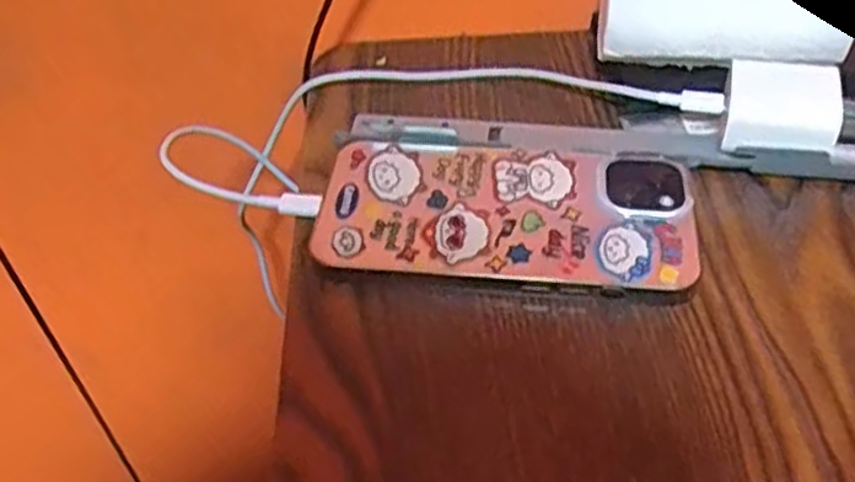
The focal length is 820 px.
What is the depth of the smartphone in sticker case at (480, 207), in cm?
31.8
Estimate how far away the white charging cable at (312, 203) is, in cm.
37.2
